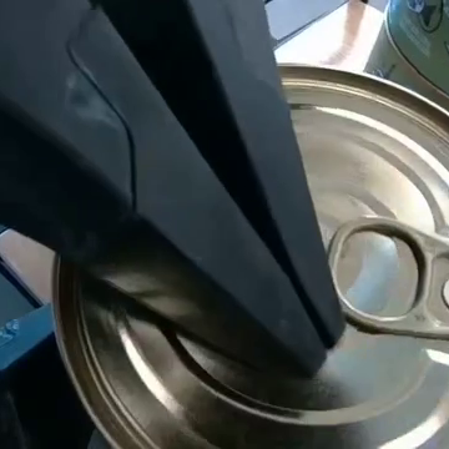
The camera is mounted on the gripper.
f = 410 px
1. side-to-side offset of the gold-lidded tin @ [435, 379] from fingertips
0.7 in right
